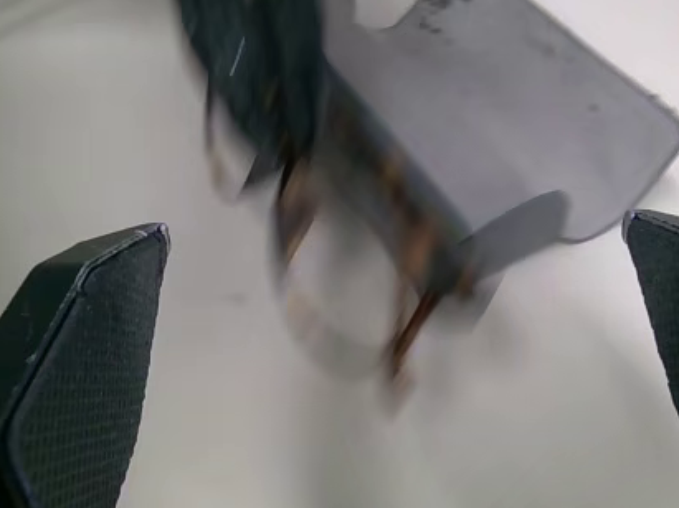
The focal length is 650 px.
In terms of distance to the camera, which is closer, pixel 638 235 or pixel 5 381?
pixel 5 381

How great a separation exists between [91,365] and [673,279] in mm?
75

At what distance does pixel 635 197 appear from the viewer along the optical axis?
24.2 centimetres

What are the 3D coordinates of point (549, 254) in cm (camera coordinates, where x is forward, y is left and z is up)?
(22.1, -7.1, 0.0)

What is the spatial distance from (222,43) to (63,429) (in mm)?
108

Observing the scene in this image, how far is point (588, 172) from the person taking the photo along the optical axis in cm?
25.0

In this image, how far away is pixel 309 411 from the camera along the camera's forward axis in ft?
0.599

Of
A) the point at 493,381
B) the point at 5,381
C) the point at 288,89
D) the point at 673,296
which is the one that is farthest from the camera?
the point at 493,381

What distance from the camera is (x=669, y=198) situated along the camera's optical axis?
24.7 centimetres

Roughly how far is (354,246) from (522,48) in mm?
139

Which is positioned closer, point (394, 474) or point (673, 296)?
point (673, 296)

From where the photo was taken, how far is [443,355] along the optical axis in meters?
0.195

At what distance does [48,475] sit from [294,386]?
0.410ft

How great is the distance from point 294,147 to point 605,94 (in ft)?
0.572

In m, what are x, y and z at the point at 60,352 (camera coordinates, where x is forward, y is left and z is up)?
(0.066, 0.028, -0.010)

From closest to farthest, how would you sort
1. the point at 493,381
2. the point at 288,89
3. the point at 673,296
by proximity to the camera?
the point at 673,296 < the point at 288,89 < the point at 493,381

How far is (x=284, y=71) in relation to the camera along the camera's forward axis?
154mm

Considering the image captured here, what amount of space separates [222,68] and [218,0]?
17mm

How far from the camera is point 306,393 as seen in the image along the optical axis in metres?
0.185

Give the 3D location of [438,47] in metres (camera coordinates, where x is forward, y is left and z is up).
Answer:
(0.296, -0.046, 0.096)

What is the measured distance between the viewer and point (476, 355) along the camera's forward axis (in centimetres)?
19.5

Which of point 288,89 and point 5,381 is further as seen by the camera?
point 288,89

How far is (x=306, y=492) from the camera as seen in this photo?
169 mm
